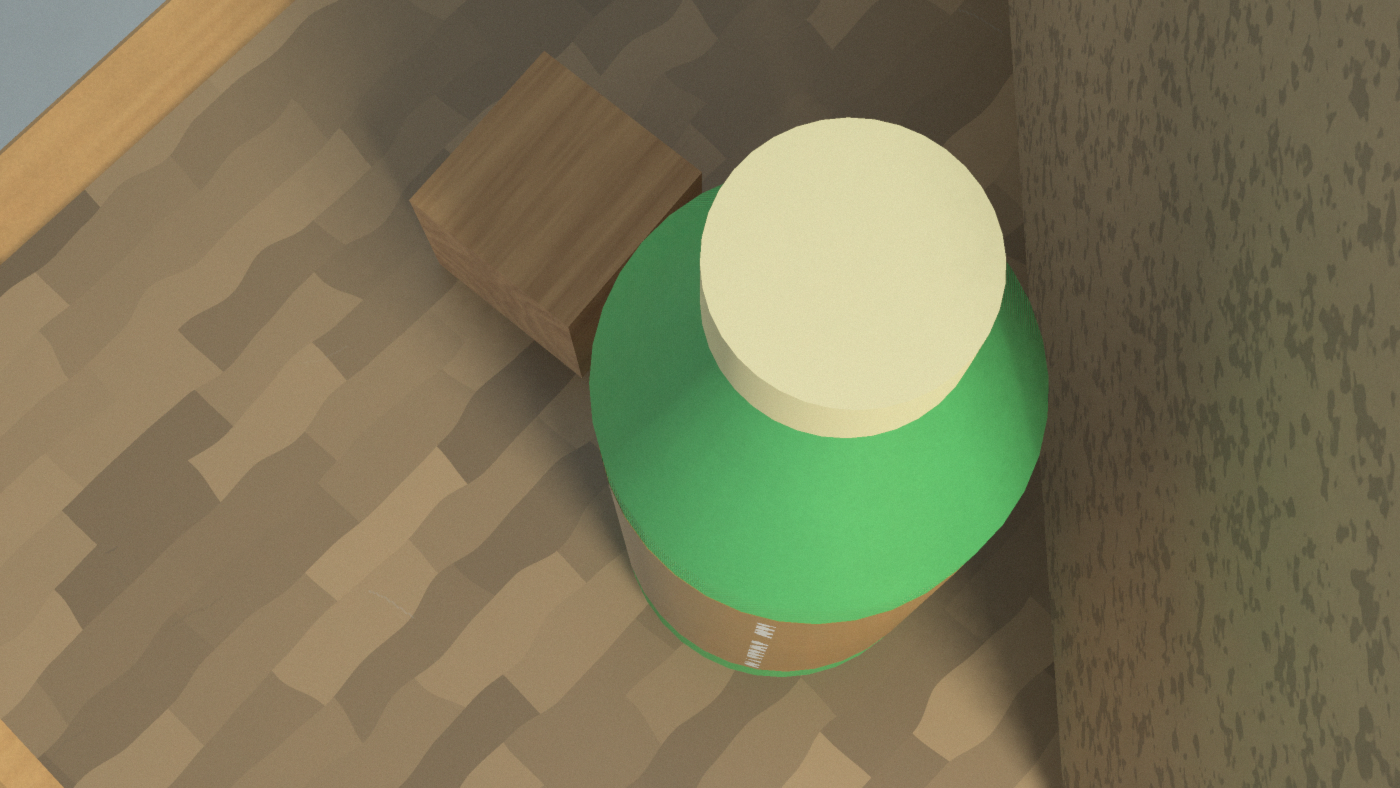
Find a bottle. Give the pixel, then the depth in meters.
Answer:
(816,396), 0.166 meters

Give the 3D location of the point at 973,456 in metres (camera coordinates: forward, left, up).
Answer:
(0.198, -0.031, -0.007)

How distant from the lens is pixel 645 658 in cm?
31.9

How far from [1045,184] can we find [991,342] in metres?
0.130

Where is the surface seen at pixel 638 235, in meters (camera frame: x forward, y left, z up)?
(0.300, 0.011, 0.028)

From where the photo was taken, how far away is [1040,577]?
12.70 inches

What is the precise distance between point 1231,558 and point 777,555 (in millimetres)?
58

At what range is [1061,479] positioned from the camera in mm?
309

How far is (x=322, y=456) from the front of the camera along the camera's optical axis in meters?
0.328

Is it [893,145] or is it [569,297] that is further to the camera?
[569,297]

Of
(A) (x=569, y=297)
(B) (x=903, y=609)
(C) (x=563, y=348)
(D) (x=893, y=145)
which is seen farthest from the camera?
(C) (x=563, y=348)

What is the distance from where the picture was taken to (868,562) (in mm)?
202

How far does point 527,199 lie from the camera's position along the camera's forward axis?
301 millimetres

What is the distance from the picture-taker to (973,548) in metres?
0.210

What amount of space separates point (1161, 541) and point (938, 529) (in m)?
0.056

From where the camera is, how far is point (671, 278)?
20.1 cm

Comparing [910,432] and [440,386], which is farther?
[440,386]

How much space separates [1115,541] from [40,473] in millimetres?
199
